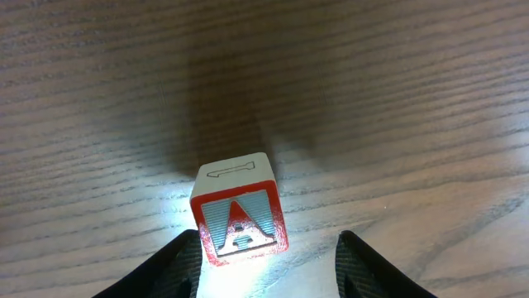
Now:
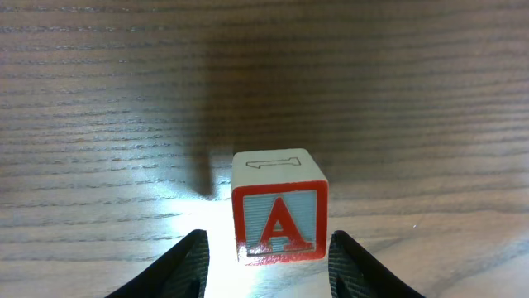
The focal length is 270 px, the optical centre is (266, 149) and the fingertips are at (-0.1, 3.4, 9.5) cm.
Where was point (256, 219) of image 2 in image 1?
[217, 223]
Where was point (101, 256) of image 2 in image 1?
[98, 276]
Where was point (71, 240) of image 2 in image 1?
[69, 266]
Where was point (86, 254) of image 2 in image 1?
[84, 277]
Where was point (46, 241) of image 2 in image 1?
[47, 270]
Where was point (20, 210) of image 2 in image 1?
[18, 246]
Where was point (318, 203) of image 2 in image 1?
[270, 201]
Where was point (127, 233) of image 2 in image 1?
[118, 253]
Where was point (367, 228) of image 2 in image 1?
[340, 216]
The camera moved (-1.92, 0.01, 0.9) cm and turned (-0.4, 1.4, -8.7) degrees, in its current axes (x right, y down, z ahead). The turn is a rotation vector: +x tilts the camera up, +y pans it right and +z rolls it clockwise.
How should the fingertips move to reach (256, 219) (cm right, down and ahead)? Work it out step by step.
Match in image 1: (217, 223)
Lens distortion: small
With the camera's turn undone = (217, 223) rotated by (0.4, -1.4, 8.7) degrees = (200, 213)
Parallax in x = 200 - 256 = -56 px
Pixels from centre = 200 - 266 = -66 px
Depth = (focal length × move right - pixels from centre × move ahead) / parallax = (270 × (-1.92) - (-66) × 0.9) / (-56) = (-518.4 - (-59.4)) / (-56) = -459 / (-56) = 8.2 cm
Right of the camera = (x - centre x) × depth / focal length = (256 - 266) × 8.2 / 270 = -0.3 cm
Down from the camera = (y - centre y) × depth / focal length = (219 - 149) × 8.2 / 270 = 2.1 cm
Offset = (right, down, depth) - fingertips = (-0.3, 2.1, 8.2) - (-0.1, 3.4, 9.5) = (-0.2, -1.3, -1.3) cm
Is that point where the fingertips would close? maybe
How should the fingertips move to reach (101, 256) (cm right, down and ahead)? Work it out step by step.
Match in image 1: (98, 276)
Lens distortion: small
With the camera's turn undone = (98, 276) rotated by (0.4, -1.4, 8.7) degrees = (72, 248)
Parallax in x = 72 - 101 = -29 px
Pixels from centre = 72 - 266 = -194 px
Depth = (focal length × move right - pixels from centre × move ahead) / parallax = (270 × (-1.92) - (-194) × 0.9) / (-29) = (-518.4 - (-174.6)) / (-29) = -343.8 / (-29) = 11.9 cm
Right of the camera = (x - centre x) × depth / focal length = (101 - 266) × 11.9 / 270 = -7.3 cm
Down from the camera = (y - centre y) × depth / focal length = (256 - 149) × 11.9 / 270 = 4.7 cm
Offset = (right, down, depth) - fingertips = (-7.3, 4.7, 11.9) - (-0.1, 3.4, 9.5) = (-7.2, 1.3, 2.4) cm
Is that point where the fingertips would close? no
